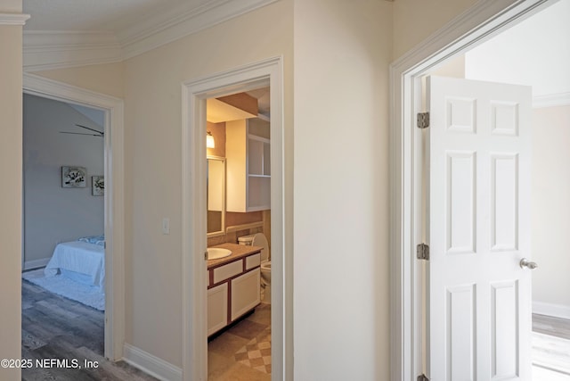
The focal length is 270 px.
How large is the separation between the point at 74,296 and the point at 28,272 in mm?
1886

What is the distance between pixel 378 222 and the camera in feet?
5.28

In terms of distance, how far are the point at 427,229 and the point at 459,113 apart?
0.71 metres

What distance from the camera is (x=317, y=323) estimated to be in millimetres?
1487

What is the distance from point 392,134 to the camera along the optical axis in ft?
5.23

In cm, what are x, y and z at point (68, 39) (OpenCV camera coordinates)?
(-158, -110, 199)

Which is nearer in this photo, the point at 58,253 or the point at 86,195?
the point at 58,253

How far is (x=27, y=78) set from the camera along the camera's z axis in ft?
5.94

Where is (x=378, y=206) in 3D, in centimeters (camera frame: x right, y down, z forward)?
(55, 9, 161)

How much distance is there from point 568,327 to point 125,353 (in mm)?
4213

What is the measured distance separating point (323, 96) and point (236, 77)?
1.88 ft

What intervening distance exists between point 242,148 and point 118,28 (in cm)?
163

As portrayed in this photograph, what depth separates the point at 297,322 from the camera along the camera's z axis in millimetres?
1454

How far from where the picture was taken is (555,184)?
307 cm

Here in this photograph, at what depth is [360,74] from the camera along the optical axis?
1569 millimetres

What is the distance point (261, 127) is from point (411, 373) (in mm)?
3182

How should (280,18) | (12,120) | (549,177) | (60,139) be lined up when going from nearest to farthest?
(12,120) → (280,18) → (549,177) → (60,139)

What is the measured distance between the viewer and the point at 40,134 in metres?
4.99

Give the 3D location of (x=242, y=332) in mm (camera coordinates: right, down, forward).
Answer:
(-419, 1401, 2703)

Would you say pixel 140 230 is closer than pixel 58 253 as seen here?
Yes

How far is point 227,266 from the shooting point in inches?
101

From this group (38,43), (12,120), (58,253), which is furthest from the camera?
(58,253)

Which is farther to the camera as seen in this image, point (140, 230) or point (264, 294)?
point (264, 294)
